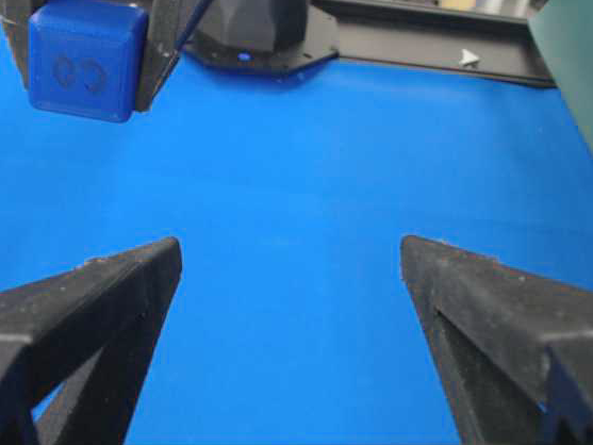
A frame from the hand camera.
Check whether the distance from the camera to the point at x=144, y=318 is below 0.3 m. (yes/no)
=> Yes
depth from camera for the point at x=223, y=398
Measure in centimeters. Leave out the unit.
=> 42.5
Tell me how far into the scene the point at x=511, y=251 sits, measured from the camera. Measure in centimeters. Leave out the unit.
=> 57.0
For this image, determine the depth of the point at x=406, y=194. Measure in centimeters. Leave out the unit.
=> 60.9
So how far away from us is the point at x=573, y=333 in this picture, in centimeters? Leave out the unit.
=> 8.9
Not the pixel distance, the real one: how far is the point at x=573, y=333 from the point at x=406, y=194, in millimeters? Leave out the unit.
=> 525
